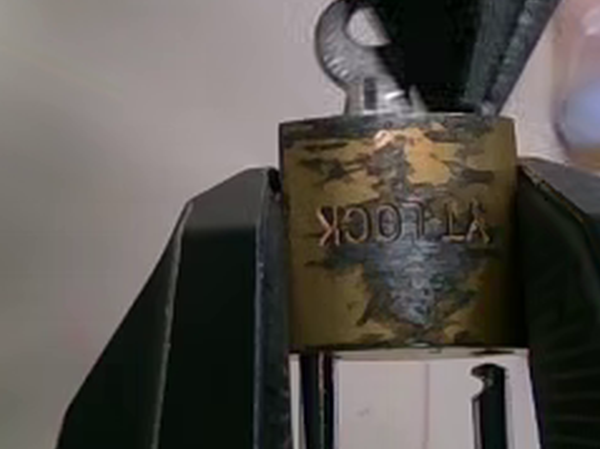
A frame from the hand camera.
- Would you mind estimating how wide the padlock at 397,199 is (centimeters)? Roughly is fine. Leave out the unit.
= 2
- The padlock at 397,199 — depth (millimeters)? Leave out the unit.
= 91
